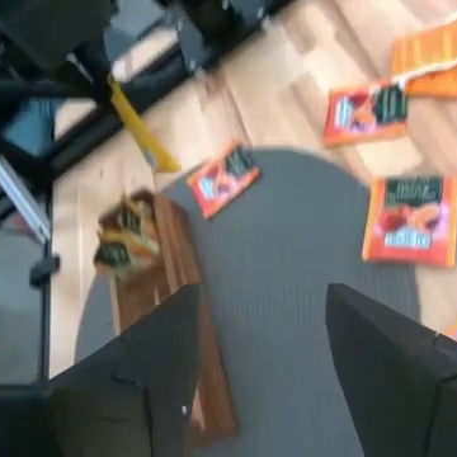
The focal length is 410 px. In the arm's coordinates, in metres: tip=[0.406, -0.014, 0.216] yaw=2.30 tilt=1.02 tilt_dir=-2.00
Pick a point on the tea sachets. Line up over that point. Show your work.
Tea sachets: at (410, 218)
Going straight down, the gripper lands at: (426, 404)
Error right in the picture: about 0.020 m (measured in the arm's xy plane; from this camera angle, the point appears left of the landing spot)
Error up in the picture: about 0.132 m
Picture right, in the arm's axes = (cos(yaw), sin(yaw)) = (cos(2.30), sin(2.30)) = (-0.666, 0.746)
Picture up, in the arm's axes = (-sin(yaw), cos(yaw)) = (-0.746, -0.666)
Move = error right * picture right + error up * picture up = 0.020 * (-0.666, 0.746) + 0.132 * (-0.746, -0.666) = (-0.112, -0.073) m
New position = tip + move = (0.406, -0.014) + (-0.112, -0.073) = (0.294, -0.087) m
Length of the move = sqrt((-0.112)^2 + (-0.073)^2) = 0.134 m
Lined up before moving (within 0.02 m)? 0.134 >= 0.02, so no
